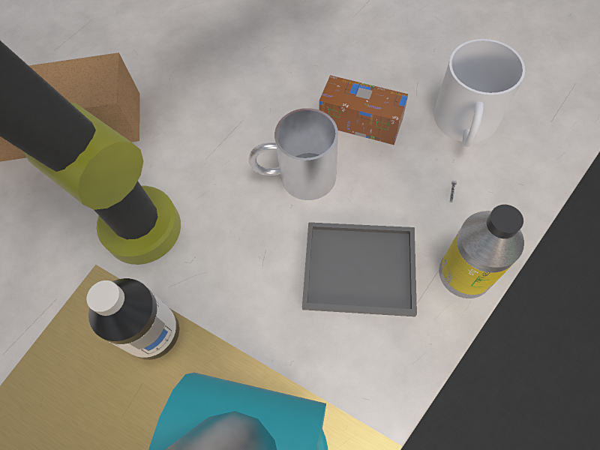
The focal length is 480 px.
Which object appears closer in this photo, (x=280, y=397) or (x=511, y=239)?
(x=280, y=397)

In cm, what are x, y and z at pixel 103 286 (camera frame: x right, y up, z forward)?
(-18.3, -5.7, 44.8)

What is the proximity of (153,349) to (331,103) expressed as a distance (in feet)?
1.233

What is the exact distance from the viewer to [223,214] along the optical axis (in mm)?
636

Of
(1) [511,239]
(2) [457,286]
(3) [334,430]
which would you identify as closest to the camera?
(1) [511,239]

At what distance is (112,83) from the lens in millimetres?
634

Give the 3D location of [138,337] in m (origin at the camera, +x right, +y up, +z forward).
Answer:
(-0.161, -0.112, 0.480)

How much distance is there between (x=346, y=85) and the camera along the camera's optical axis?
2.133 ft

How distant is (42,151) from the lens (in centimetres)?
40.5

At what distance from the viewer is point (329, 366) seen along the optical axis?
0.545 metres

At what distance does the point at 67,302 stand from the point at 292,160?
0.325m

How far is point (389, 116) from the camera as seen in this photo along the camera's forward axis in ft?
2.047

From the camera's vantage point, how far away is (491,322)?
48.94 inches

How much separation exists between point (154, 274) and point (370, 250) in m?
0.272

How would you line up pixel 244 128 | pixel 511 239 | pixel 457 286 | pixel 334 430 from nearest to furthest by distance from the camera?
pixel 511 239, pixel 334 430, pixel 457 286, pixel 244 128

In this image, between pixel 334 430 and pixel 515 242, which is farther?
pixel 334 430

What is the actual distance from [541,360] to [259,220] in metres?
0.928

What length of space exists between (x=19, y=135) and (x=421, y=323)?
44.5 centimetres

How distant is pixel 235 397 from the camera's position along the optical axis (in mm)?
326

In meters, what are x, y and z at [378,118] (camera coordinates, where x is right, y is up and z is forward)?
(0.102, 0.139, 0.632)

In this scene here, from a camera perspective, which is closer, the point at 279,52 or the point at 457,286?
the point at 457,286

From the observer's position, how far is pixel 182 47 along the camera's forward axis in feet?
2.526

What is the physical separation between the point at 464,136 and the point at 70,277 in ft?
1.769
